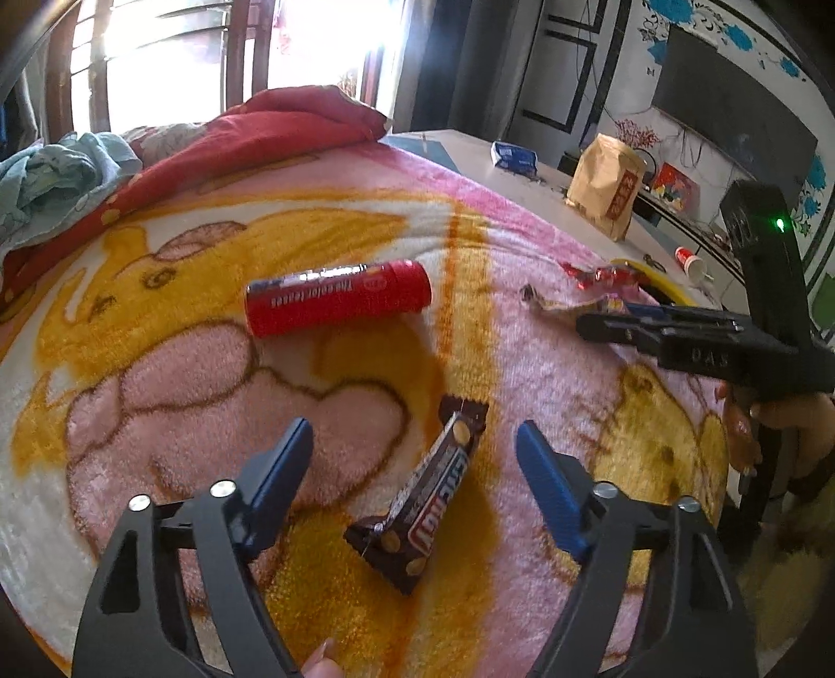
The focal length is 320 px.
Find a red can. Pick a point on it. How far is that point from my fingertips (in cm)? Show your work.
Where the fingertips would meet: pixel (415, 426), depth: about 13.1 cm
Red can: pixel (364, 290), depth: about 15.2 cm
Forward = object depth - fingertip depth = 15.2 - 13.1 = 2.1 cm
Right of the fingertips: about -2.5 cm
Down from the fingertips: about -6.0 cm
Distance = sqrt(forward^2 + right^2 + down^2) = sqrt(2.1^2 + (-2.5)^2 + (-6.0)^2) = 6.8 cm
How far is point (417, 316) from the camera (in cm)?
18.4
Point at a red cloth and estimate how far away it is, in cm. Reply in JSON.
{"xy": [285, 123], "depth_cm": 33.2}
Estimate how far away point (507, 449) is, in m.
0.14
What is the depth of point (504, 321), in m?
0.19
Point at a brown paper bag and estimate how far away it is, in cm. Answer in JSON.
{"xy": [604, 186], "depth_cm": 64.0}
